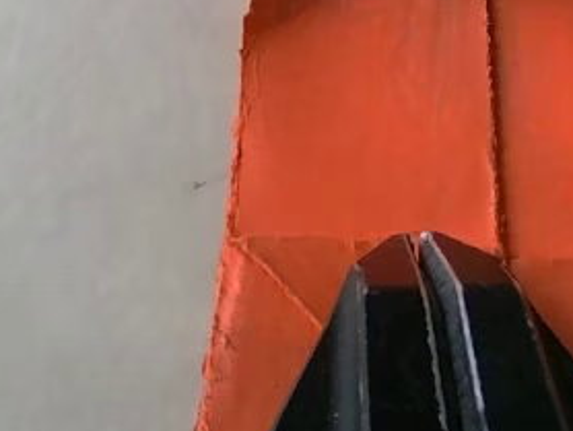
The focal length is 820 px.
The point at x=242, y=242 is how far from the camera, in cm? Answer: 10.9cm
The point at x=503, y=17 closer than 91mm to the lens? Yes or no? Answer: no
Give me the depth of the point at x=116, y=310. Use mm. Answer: 110mm
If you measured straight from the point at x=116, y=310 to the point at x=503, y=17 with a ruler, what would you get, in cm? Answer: 7.0cm
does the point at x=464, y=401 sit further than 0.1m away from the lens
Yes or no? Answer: no
